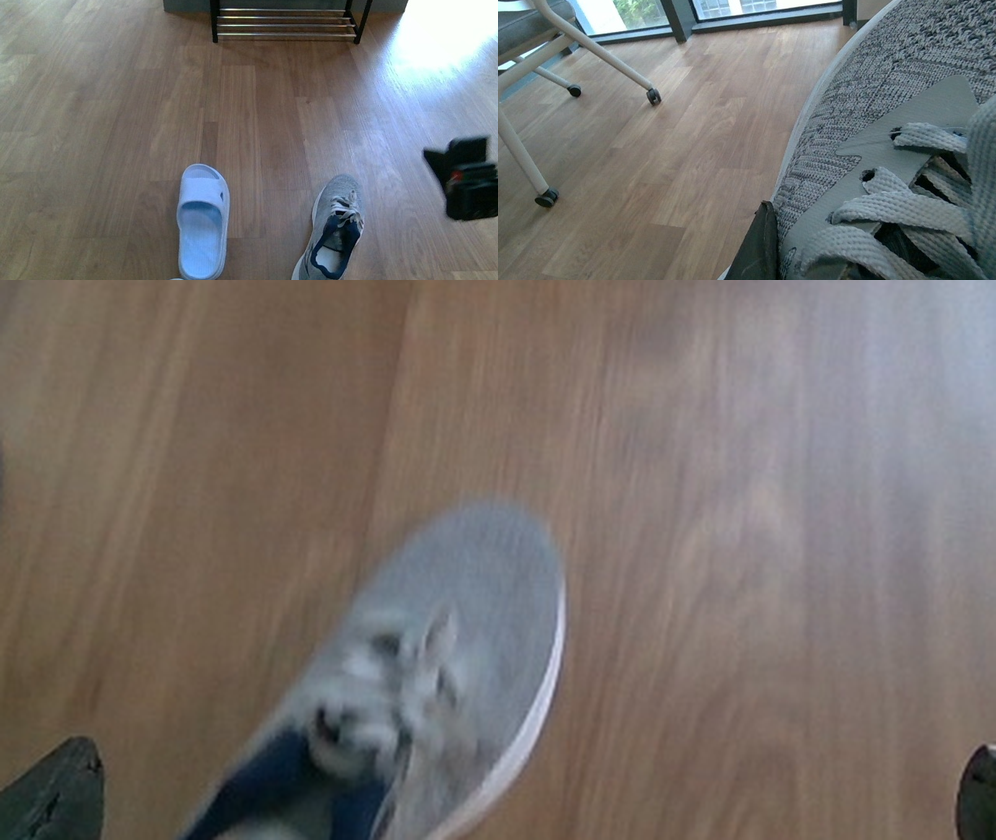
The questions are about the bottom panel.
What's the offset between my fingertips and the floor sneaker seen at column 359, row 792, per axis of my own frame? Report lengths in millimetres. 38 millimetres to the left, 178 millimetres down, 185 millimetres forward
